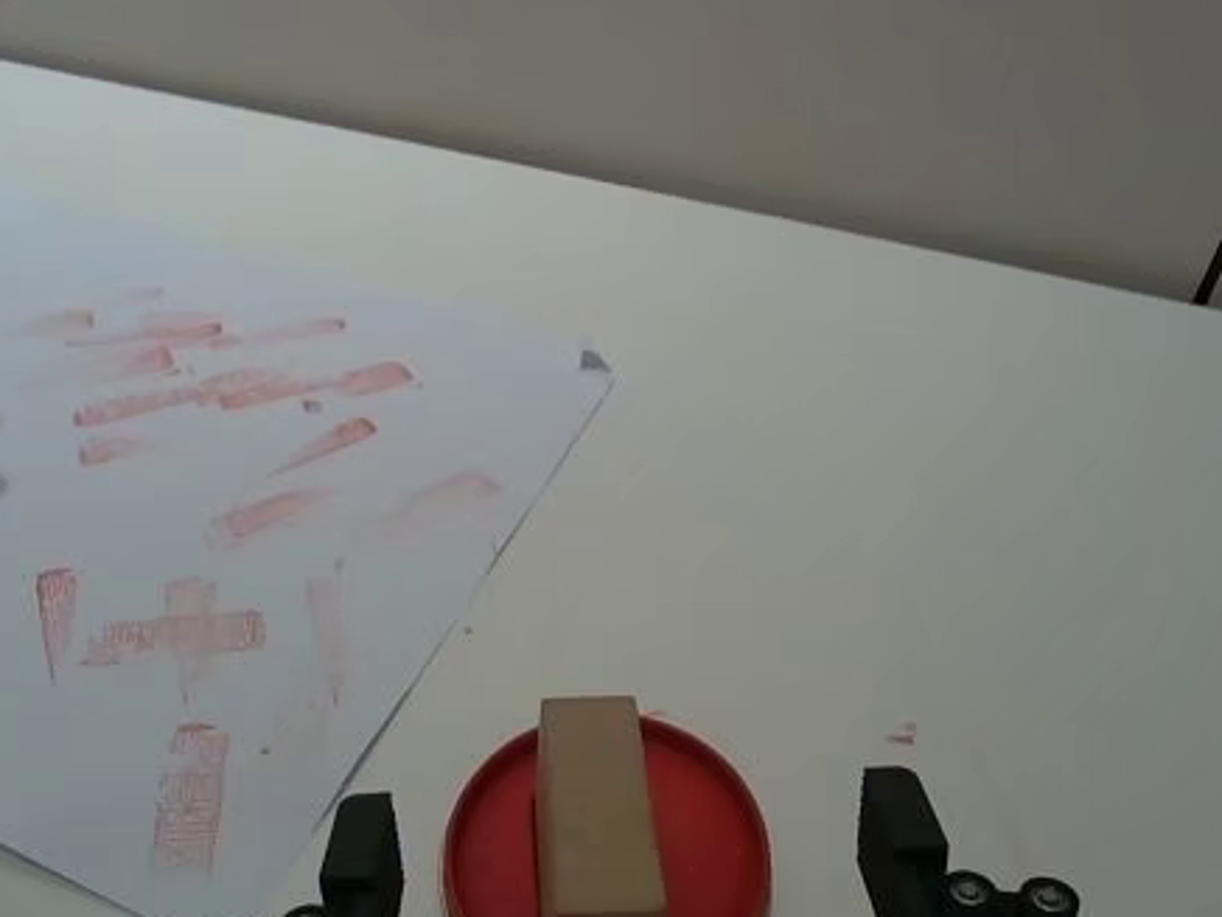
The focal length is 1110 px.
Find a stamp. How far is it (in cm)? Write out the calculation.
Pixel: (603, 842)
Opposite edges: (540, 853), (657, 848)
Span in the image = √((657 − 540)² + (853 − 848)²) = 117 px
Physical span ≈ 1.9 cm
Distance = focal length × physical span / span in the image = 1110 × 1.9 / 117 = 18.0 cm
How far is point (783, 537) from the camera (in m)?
0.29
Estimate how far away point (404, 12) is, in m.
0.41
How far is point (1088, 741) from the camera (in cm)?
24.9
